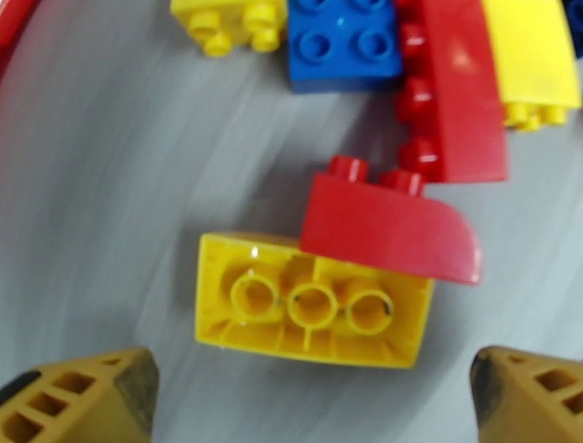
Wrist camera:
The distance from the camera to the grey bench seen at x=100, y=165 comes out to 0.118m.
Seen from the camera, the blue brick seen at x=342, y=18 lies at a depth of 0.090m.
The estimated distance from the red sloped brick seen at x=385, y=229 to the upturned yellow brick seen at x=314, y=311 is 0.033m.
